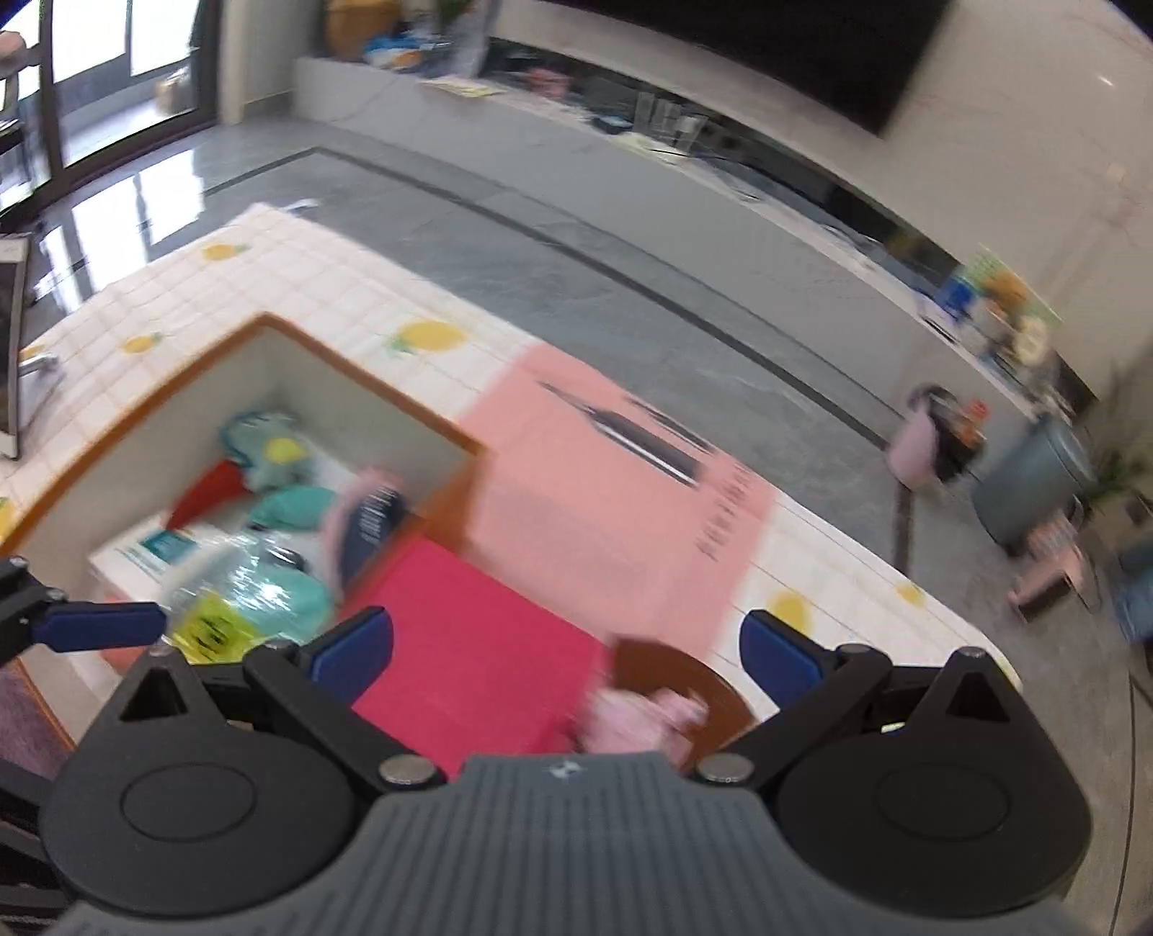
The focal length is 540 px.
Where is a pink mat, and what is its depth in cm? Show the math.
Position in the image: (620, 505)
Endpoints: (460, 421), (736, 592)
Size in pixels = √((736 − 460)² + (592 − 421)²) = 325 px
Real size ≈ 27.8 cm
Distance = focal length × real size / size in pixels = 540 × 27.8 / 325 = 46.2 cm
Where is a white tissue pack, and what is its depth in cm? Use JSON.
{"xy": [166, 548], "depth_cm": 29.1}
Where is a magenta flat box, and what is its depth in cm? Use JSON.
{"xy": [469, 641], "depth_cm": 24.6}
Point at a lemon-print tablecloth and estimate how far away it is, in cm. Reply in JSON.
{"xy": [829, 548], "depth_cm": 48.4}
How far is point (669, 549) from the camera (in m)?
0.442
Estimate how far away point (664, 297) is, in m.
1.431
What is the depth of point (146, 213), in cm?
121.1
